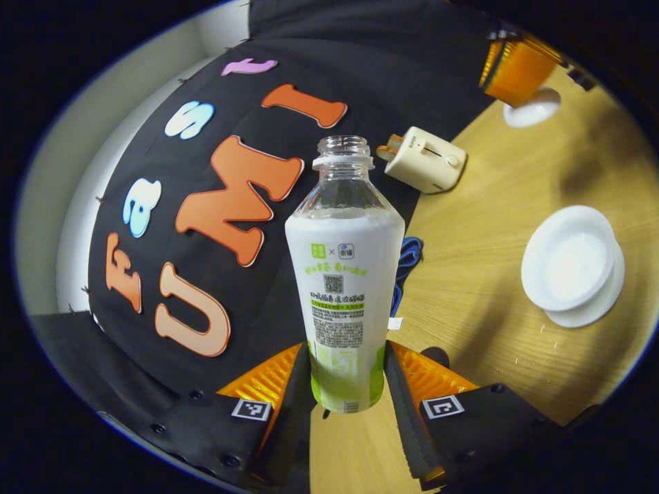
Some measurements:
Give the depth of the table seen at (487, 274) relative to the camera. Answer in centimeters. Roughly is fine.
24 cm
Need depth of the spot at (349, 409) from the camera. Answer in centimeters. Roughly is fine.
12 cm
Depth reading at the spot at (355, 363) (centimeters)? Roughly is fine.
11 cm
distance the spot at (153, 265) and the table seen at (487, 274)
Answer in centimeters. Roughly is fine.
92 cm
